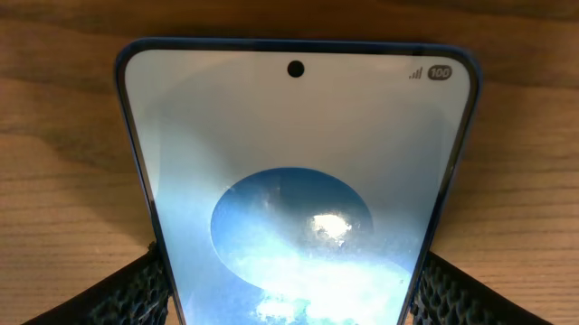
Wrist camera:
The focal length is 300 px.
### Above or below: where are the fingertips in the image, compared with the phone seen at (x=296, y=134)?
Below

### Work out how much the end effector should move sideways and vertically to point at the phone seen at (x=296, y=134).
Right: 0.002 m, then up: 0.048 m

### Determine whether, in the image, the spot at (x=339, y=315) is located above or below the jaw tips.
Below

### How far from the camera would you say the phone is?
0.067 m

